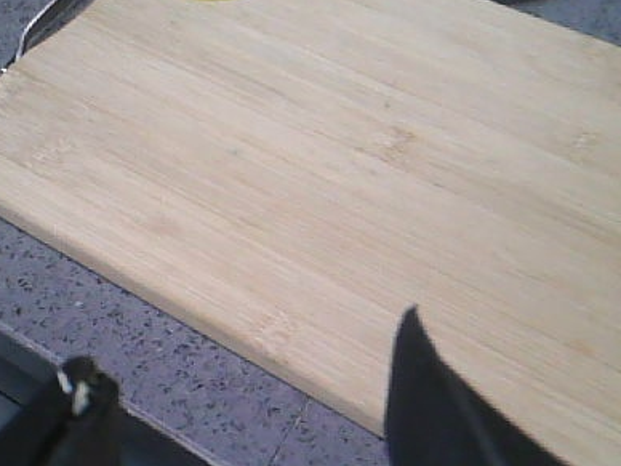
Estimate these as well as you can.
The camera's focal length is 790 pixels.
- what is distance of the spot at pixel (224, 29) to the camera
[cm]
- 40.0 centimetres.
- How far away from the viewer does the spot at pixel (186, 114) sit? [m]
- Estimated at 0.367 metres.
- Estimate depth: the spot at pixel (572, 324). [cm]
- Roughly 32.2 centimetres.
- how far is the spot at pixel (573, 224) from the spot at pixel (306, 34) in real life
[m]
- It's about 0.159 metres.
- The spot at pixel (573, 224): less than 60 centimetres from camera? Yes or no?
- Yes.
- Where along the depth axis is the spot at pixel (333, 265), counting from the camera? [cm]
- Depth: 32.9 centimetres.
